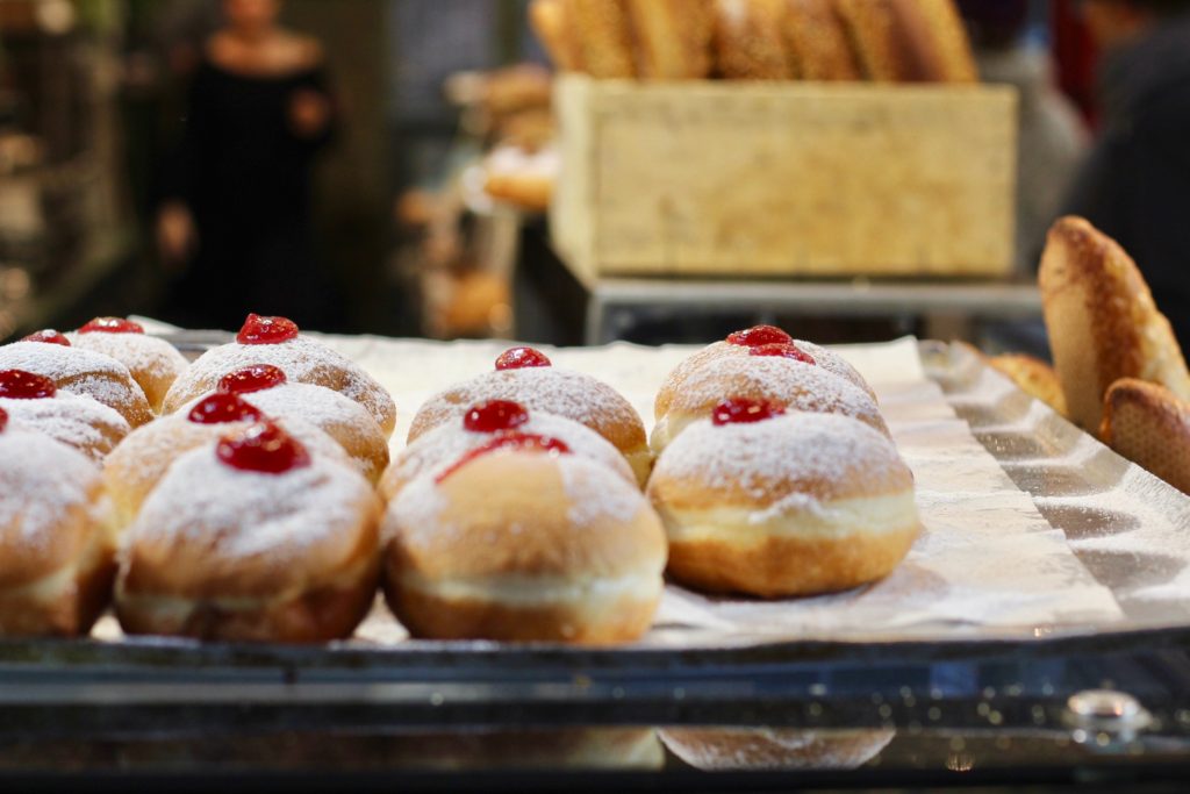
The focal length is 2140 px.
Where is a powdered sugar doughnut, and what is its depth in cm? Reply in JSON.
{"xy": [523, 551], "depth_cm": 72.5}
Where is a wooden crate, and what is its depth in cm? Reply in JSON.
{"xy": [783, 180], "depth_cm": 154.4}
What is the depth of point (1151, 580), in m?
0.808
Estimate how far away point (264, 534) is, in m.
0.719
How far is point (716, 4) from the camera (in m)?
1.569
